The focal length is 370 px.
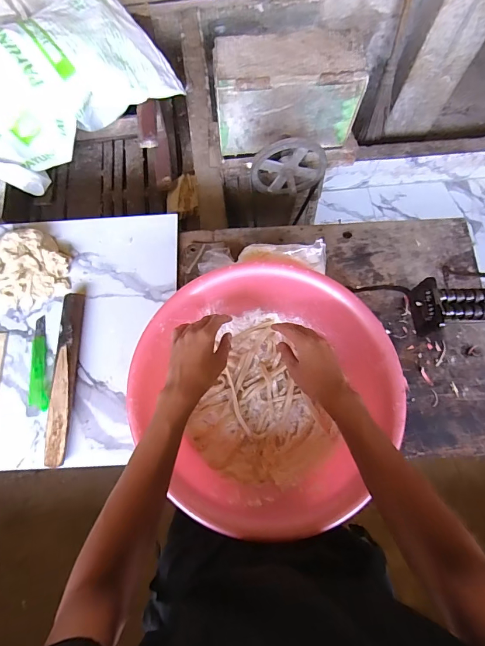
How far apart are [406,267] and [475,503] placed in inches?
44.87

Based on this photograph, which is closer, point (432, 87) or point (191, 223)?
point (191, 223)

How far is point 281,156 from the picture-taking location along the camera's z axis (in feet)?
3.293

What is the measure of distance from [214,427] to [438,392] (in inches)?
16.31

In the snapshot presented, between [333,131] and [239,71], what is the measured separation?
318 mm

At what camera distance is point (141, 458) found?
1.415ft

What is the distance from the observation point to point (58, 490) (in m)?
1.420

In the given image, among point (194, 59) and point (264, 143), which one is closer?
point (264, 143)

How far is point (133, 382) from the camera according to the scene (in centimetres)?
57.4

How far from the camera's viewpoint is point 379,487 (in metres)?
0.444

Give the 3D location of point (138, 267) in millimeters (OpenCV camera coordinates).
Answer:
(-213, -114, 756)

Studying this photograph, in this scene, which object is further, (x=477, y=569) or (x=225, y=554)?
(x=225, y=554)

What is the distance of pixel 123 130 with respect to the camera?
1.228 m

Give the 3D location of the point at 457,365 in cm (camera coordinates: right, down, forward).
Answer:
(40.2, 8.0, 69.3)

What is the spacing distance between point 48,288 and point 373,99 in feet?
5.538

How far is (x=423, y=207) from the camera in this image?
5.895 feet

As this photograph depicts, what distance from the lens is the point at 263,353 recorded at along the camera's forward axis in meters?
0.692

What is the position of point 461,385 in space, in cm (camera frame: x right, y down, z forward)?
(40.5, 11.6, 68.4)

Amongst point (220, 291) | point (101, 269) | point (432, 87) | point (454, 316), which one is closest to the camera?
point (454, 316)

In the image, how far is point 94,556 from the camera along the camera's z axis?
36.4 centimetres

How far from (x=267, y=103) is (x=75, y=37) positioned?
1.869ft

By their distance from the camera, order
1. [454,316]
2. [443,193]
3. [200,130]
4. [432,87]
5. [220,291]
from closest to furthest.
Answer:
[454,316] < [220,291] < [200,130] < [432,87] < [443,193]

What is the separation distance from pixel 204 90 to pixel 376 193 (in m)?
0.976
